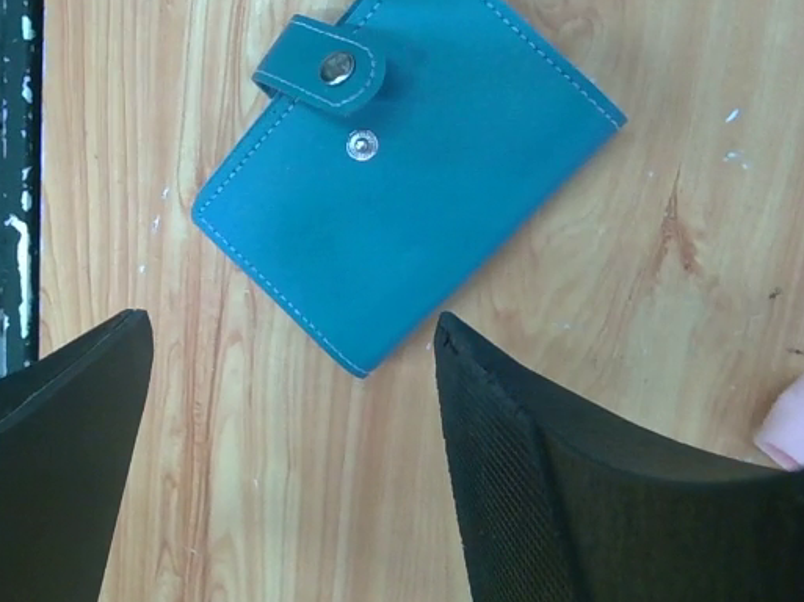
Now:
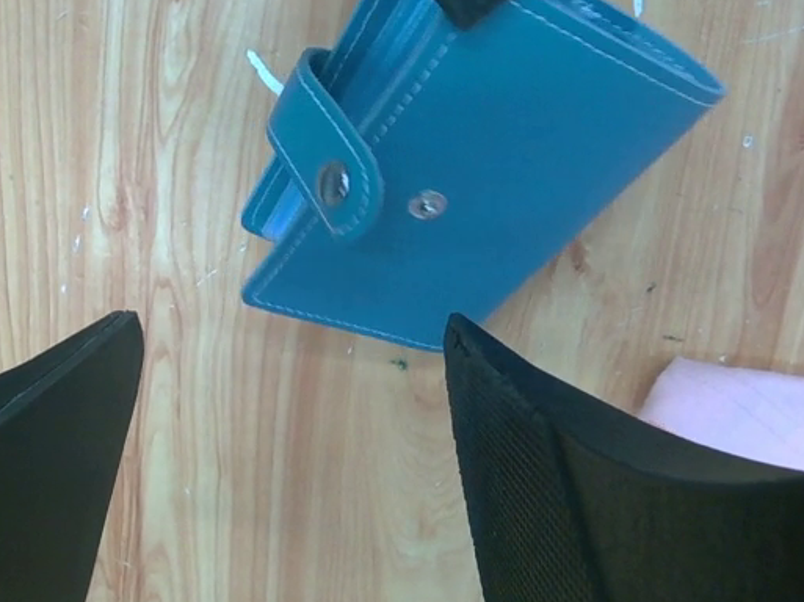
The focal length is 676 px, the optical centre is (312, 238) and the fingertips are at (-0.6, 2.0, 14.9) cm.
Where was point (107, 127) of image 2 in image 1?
[189, 108]
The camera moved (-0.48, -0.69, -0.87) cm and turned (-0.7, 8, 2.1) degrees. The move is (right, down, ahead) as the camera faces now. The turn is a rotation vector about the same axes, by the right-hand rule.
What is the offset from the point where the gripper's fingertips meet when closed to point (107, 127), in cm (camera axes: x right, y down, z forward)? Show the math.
Same point in image 1: (189, 108)
Lens distortion: small
Without the rotation = (189, 108) rotated by (0.7, -8, -2.1) degrees = (83, 101)
Parallax in y = 101 - 127 = -26 px
Pixels from centre = 101 - 238 = -137 px
Depth = (focal length * move down - pixels from centre * move ahead) / parallax = (676 * (-0.69) - (-137) * (-0.87)) / (-26) = (-466.44 - 119.19) / (-26) = -585.63 / (-26) = 22.5 cm
Right of the camera = (x - centre x) * depth / focal length = (107 - 312) * 22.5 / 676 = -6.8 cm
Down from the camera = (y - centre y) * depth / focal length = (127 - 238) * 22.5 / 676 = -3.7 cm
From the fingertips = (right, down, depth) - fingertips = (-6.8, -3.7, 22.5) - (-0.6, 2.0, 14.9) = (-6.2, -5.7, 7.6) cm
Would the fingertips close on that exact spot? no
